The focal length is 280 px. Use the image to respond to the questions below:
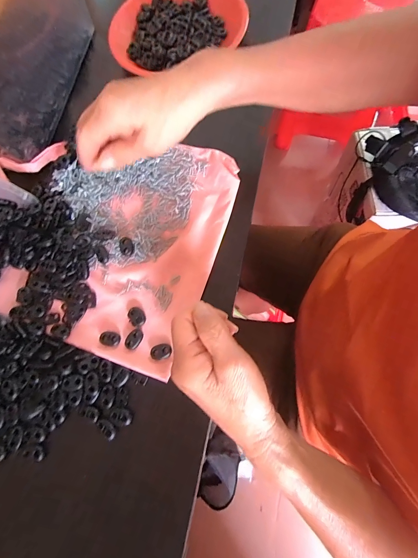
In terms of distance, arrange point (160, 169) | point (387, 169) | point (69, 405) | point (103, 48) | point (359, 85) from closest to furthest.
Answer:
1. point (359, 85)
2. point (69, 405)
3. point (160, 169)
4. point (103, 48)
5. point (387, 169)

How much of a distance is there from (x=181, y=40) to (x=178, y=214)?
25.0 centimetres

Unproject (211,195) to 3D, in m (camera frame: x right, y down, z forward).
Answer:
(0.004, -0.099, 0.325)

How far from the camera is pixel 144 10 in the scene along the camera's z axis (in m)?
0.390

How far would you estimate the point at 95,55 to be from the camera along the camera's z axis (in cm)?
43.5

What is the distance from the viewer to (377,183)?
580mm

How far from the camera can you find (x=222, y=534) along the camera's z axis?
1.105 metres

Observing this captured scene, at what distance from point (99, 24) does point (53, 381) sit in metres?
0.542

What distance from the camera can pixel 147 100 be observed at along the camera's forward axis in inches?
8.88

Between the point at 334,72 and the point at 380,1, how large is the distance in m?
0.882

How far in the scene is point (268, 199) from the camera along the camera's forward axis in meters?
0.990

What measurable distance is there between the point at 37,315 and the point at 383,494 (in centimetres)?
37.4

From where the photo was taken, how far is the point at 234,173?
323mm

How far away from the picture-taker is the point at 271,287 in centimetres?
54.3

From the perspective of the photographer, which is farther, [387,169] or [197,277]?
[387,169]

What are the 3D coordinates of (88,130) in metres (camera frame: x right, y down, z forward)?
(-0.105, -0.130, 0.240)

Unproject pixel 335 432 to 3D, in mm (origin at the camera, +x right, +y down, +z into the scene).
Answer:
(145, 172, 329)

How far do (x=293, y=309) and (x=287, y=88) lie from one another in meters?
0.385

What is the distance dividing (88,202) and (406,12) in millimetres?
361

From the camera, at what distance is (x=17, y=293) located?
333 mm

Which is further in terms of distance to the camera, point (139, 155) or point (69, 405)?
point (69, 405)

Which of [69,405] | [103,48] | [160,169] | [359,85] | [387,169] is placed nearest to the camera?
[359,85]

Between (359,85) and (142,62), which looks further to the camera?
(142,62)
